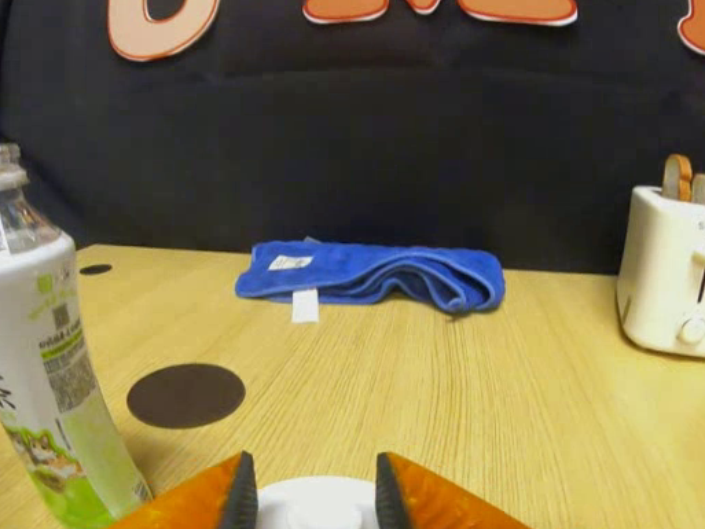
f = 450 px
(1) Checking: how far is the folded blue cloth near <373, 275> from point <118, 239>?
Solution: approx. 52.5 centimetres
(2) Tell me the distance between the camera and the folded blue cloth near <373, 275>.
Solution: approx. 49.7 centimetres
(3) please estimate depth for the table near <595, 423>
Solution: approx. 26.3 centimetres
(4) What distance is the dark round coaster near <184, 395> from the camera at?
Solution: approx. 32.0 centimetres
(5) I need the actual distance from the dark round coaster near <184, 395> to the table near <595, 423>, not the on-screen one.
Solution: approx. 31.9 centimetres
(6) How far is point <190, 6> from where the picture was taken?
Solution: approx. 53.5 centimetres
